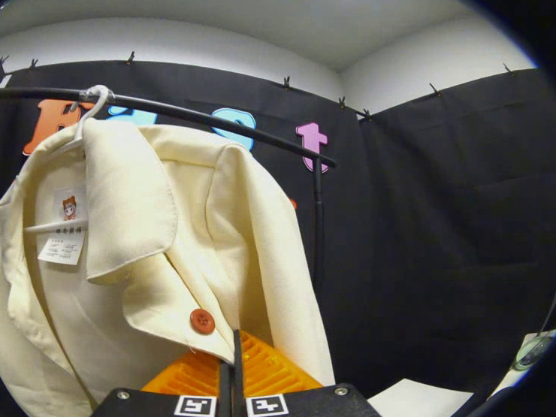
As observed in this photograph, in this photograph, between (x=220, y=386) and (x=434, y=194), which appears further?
(x=434, y=194)

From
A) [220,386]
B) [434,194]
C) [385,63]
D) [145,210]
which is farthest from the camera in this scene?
[385,63]

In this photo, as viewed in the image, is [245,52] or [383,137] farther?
[245,52]

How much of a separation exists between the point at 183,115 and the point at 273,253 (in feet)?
0.909

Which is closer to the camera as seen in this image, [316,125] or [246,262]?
[246,262]

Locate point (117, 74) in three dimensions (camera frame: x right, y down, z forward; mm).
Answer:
(-700, -750, 776)

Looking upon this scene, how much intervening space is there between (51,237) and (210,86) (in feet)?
3.571

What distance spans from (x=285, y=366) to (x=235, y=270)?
89mm

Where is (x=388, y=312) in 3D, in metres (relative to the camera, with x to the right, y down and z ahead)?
(0.606, 0.587, 1.061)

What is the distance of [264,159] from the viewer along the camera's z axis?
106.0 centimetres

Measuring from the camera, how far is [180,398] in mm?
56

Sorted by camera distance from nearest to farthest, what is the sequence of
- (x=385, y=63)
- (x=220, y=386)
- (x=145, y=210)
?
(x=220, y=386) → (x=145, y=210) → (x=385, y=63)

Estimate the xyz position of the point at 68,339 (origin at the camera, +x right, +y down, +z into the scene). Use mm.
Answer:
(-189, 142, 128)

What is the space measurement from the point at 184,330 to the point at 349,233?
3.936 ft

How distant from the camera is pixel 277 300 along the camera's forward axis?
0.137m

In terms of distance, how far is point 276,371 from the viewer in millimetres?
88

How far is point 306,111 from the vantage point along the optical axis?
4.064ft

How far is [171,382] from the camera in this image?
0.234 feet

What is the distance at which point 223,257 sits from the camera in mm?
168

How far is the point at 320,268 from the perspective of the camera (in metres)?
0.456

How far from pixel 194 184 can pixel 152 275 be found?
0.297 ft

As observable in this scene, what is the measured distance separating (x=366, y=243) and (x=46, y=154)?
1366 mm

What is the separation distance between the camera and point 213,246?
0.560ft
